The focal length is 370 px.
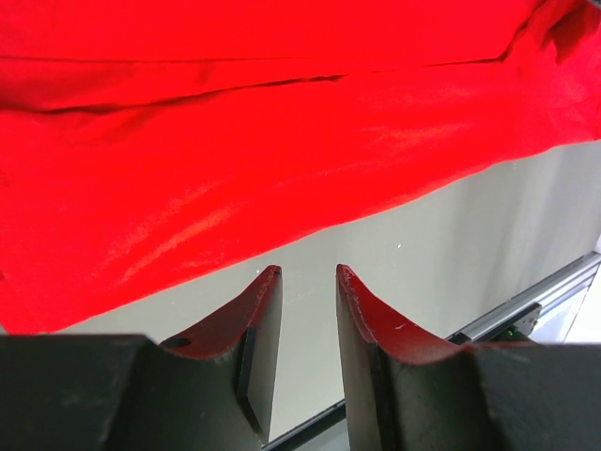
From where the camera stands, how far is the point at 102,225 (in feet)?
0.649

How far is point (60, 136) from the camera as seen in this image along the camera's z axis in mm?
169

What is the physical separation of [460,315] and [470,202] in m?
0.190

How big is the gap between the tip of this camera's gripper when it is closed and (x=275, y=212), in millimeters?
109

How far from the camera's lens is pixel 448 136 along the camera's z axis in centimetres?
30.9

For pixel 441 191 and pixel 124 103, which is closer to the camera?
pixel 124 103

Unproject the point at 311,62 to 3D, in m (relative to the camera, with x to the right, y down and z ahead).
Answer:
(0.003, -0.096, 0.214)

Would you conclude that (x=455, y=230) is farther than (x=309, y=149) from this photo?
Yes

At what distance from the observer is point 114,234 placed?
0.668ft

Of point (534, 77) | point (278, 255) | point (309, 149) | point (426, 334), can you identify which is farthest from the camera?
point (534, 77)

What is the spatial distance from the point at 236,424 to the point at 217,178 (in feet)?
0.558

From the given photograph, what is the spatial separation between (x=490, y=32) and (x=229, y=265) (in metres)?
0.264

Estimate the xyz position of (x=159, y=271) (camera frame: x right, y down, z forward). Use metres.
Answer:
(-0.091, 0.028, 0.229)

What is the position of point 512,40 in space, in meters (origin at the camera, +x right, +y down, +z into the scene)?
(0.170, -0.152, 0.297)

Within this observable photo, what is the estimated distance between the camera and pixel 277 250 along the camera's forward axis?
0.903 feet

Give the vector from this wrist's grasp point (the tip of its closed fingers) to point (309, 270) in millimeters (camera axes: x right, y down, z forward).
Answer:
(2, 17, 153)

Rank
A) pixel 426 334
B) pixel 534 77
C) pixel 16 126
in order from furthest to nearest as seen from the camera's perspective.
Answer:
pixel 534 77, pixel 16 126, pixel 426 334

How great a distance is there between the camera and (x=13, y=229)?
177 mm

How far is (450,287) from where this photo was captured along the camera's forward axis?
1.464 feet

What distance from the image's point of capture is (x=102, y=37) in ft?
0.528

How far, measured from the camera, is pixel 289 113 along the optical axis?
0.729 feet

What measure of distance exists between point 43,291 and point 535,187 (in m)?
0.500

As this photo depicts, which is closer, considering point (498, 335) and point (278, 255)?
point (278, 255)

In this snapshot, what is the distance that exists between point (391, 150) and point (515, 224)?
0.898 feet

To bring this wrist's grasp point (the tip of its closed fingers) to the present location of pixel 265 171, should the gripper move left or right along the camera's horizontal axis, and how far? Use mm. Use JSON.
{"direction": "left", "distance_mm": 26}

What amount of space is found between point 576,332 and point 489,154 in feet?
2.221

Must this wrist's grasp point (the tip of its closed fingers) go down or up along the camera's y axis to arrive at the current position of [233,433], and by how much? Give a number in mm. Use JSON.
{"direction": "down", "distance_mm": 20}
